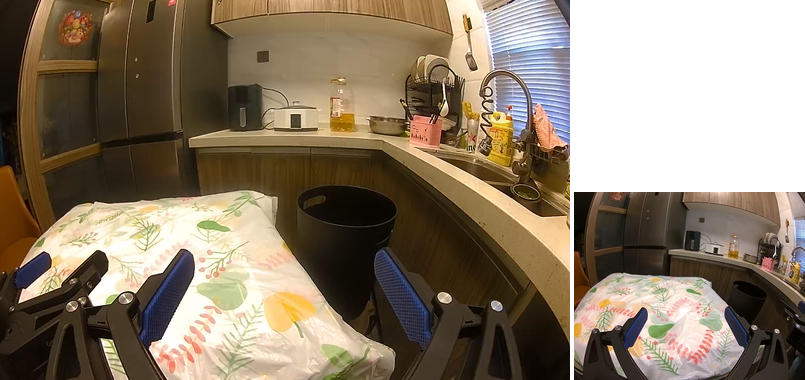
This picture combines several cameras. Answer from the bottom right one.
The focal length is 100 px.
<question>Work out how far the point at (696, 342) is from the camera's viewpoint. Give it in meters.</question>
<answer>Somewhere near 0.241 meters.</answer>
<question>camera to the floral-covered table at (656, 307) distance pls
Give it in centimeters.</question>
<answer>Roughly 33.8 centimeters from the viewpoint.</answer>
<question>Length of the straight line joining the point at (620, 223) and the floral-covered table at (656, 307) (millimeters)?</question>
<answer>Just about 1435 millimeters.</answer>
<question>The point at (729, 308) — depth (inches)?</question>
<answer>I'd say 4.1 inches.</answer>
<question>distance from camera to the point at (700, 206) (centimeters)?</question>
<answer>The depth is 103.9 centimeters.</answer>
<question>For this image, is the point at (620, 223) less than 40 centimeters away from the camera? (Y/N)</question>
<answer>N.</answer>
